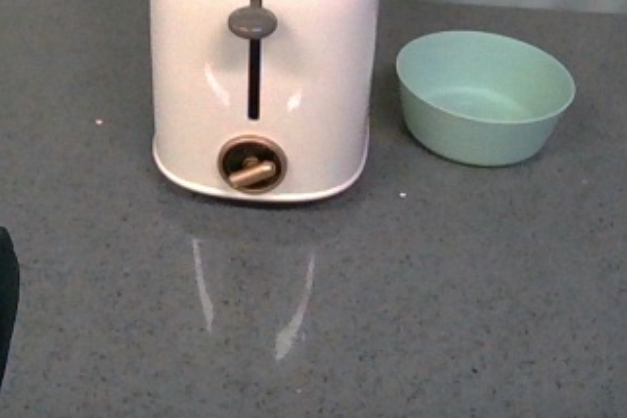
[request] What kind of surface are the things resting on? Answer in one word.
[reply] countertop
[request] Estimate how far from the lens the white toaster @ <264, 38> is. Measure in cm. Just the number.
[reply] 37.8
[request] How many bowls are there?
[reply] one bowl
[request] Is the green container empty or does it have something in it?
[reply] The green container is empty.
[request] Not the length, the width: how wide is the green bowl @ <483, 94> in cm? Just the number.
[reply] 11.5
